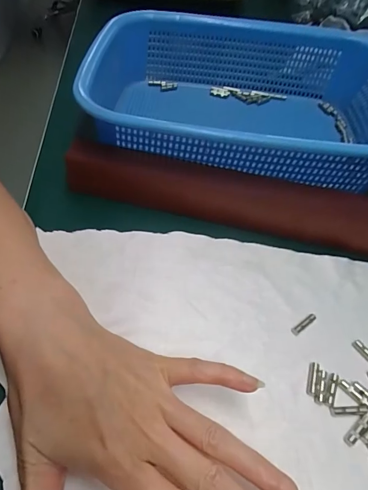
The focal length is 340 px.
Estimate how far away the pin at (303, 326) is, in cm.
23.0
